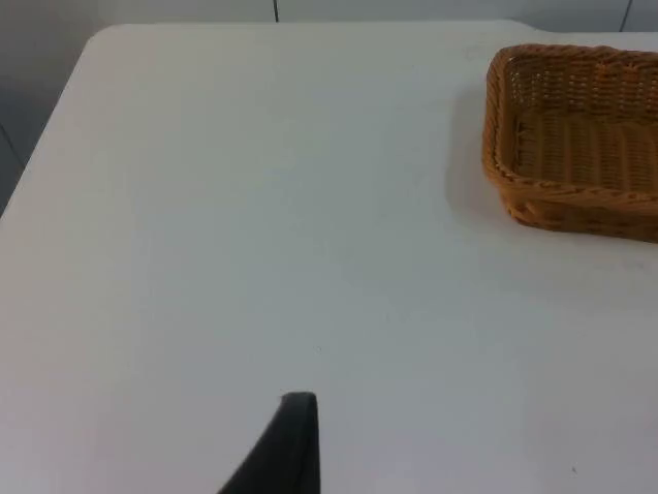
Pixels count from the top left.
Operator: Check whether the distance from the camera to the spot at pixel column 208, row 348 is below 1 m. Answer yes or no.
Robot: yes
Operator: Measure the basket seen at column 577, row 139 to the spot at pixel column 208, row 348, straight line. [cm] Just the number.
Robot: 38.9
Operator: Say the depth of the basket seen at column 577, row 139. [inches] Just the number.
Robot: 23.5
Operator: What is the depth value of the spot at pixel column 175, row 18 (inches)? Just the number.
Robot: 30.5
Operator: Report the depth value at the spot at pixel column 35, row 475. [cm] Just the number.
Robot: 40.3
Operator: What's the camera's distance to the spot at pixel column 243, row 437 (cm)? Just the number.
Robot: 41.7
